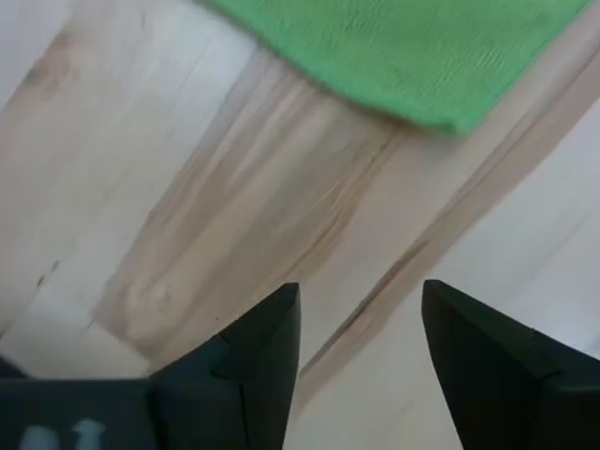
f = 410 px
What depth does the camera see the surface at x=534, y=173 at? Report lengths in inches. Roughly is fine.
5 in
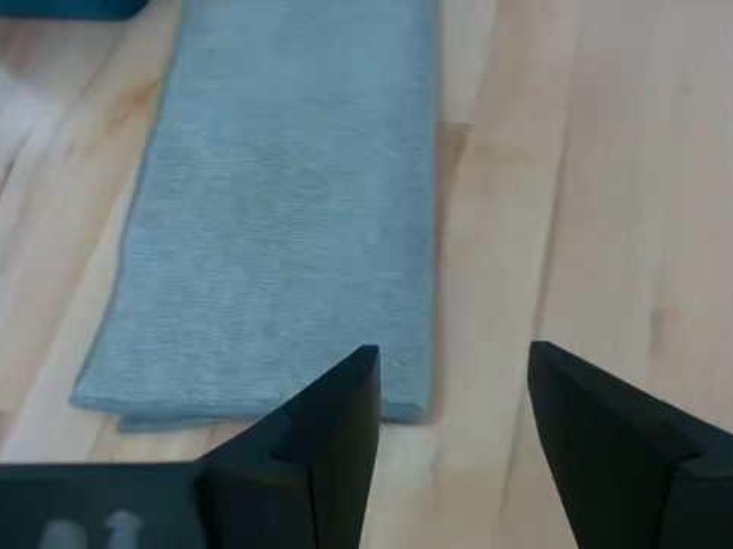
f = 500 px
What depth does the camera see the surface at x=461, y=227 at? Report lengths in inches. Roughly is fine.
8 in
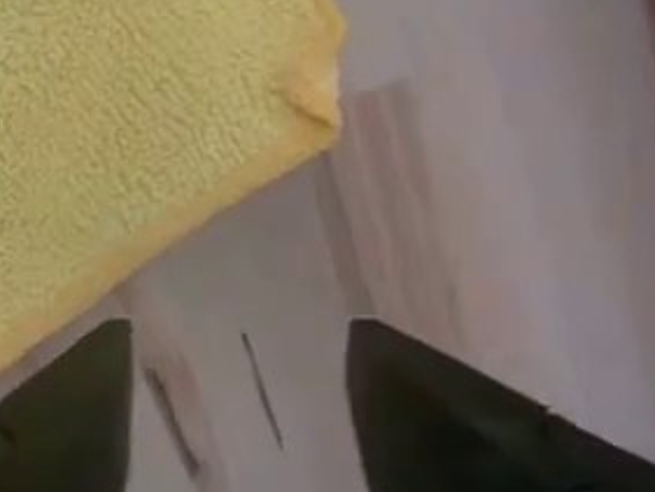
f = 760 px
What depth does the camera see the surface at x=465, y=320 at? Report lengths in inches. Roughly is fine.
7 in
